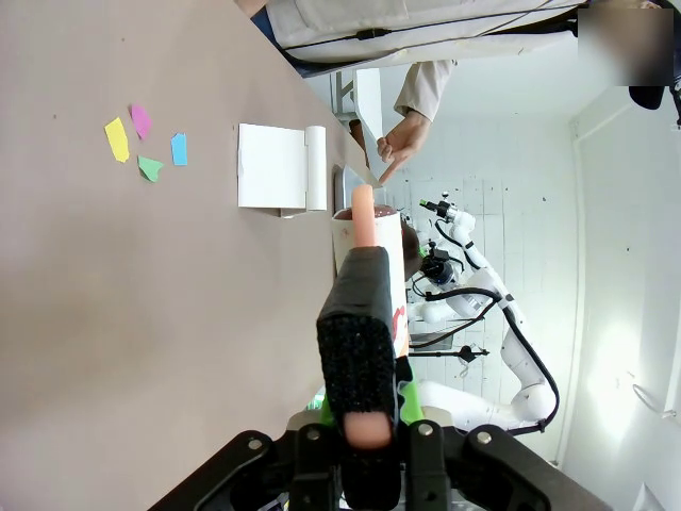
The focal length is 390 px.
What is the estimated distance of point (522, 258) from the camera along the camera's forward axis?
395.9 centimetres

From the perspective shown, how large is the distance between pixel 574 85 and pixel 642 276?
193.9 cm

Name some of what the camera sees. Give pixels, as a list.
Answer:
- lint roller (369, 250)

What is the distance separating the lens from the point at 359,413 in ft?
0.311

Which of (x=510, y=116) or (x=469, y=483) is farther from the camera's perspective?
(x=510, y=116)

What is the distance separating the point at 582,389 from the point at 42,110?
4499mm

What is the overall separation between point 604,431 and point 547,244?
6.882 feet

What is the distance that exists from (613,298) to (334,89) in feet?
10.275

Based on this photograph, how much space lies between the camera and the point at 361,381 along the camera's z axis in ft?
0.302

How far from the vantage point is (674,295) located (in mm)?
2032

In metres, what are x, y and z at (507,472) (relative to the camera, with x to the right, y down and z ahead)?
(0.039, 0.050, 0.076)

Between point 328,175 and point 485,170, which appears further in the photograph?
point 485,170

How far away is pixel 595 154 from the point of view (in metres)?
3.283

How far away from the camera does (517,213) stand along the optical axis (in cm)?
397.0

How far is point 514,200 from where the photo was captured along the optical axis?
3.977 m

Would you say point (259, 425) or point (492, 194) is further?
point (492, 194)

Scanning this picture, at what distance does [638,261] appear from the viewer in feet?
8.350

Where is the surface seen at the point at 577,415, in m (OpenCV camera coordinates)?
(2.595, 1.688, 3.447)
